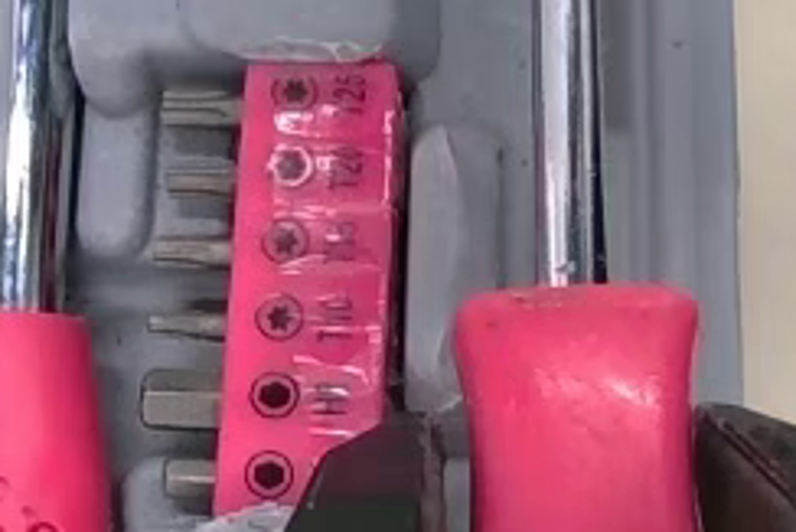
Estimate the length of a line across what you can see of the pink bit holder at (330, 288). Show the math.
Actual span: about 1.6 cm
Opposite edges: (230, 281), (396, 294)
Span in the image = sqrt((396 - 230)^2 + (294 - 281)^2) = 167 px
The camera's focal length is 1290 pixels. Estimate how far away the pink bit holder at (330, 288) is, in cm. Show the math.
Distance from the camera = focal length * actual span / span in the image = 1290 * 1.6 / 167 = 12.4 cm
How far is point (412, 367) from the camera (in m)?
0.127
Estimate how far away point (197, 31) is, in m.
0.131
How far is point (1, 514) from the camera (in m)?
0.120
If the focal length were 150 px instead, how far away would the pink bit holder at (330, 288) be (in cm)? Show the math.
Distance from the camera = focal length * actual span / span in the image = 150 * 1.6 / 167 = 1.4 cm
